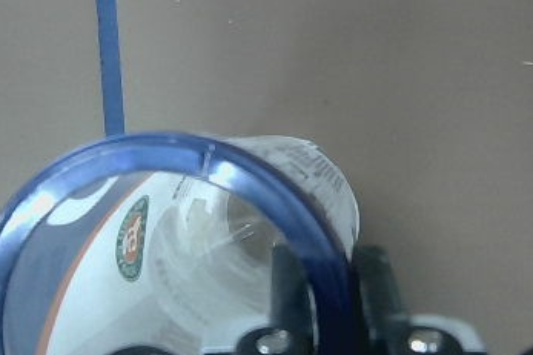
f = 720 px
Fingertips: closer than 7.8 cm to the bucket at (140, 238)? Write 1 for yes and 0 for no.
1
